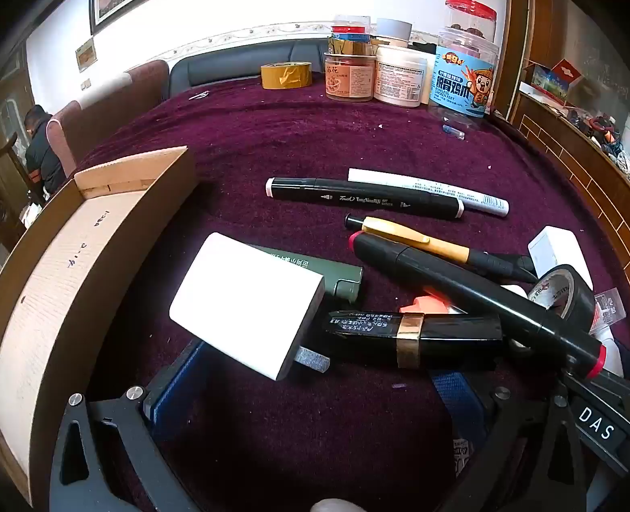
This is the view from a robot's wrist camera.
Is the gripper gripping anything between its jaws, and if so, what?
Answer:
No, the jaws look open and empty.
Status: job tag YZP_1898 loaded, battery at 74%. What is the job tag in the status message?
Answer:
YZP_1898
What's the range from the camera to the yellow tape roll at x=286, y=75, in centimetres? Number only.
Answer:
38.1
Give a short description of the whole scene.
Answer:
A cluttered table in a room holds several pens and markers, rolls of tape, a white block with a metal prong and an open cardboard box. Some jars stand towards the back, with sofa-like seating behind them. Dark gripper parts show along the bottom edge.
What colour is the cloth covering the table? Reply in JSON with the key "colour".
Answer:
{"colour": "dark purple"}
